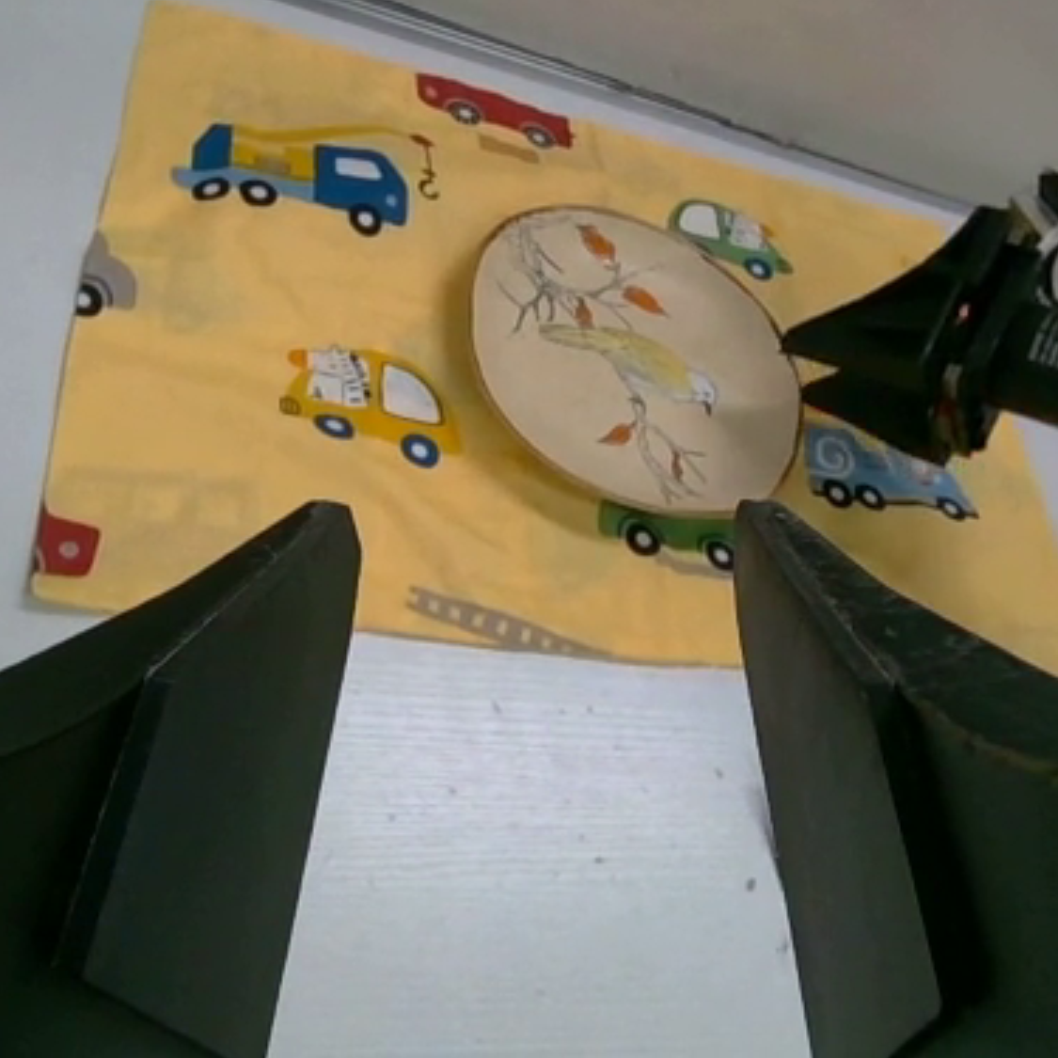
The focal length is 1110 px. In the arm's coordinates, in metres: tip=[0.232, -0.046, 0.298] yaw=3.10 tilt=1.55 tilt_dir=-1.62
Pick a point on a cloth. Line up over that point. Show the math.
Cloth: pixel (269, 356)
Spot straight below the gripper: (200, 952)
Error right in the picture ≈ -0.019 m, after correcting for the viewing angle (in raw pixels, the point is right of the landing spot)
Error up in the picture ≈ 0.248 m
Picture right, in the arm's axes = (cos(yaw), sin(yaw)) = (cos(3.10), sin(3.10)) = (-0.999, 0.042)
Picture up, in the arm's axes = (-sin(yaw), cos(yaw)) = (-0.042, -0.999)
Move = error right × picture right + error up × picture up = -0.019 × (-0.999, 0.042) + 0.248 × (-0.042, -0.999) = (0.009, -0.249) m
New position = tip + move = (0.232, -0.046) + (0.009, -0.249) = (0.241, -0.295) m
Length of the move = √(0.009² + (-0.249)²) = 0.249 m
Lined up before the move (within 0.02 m)? 0.249 ≥ 0.02, so no
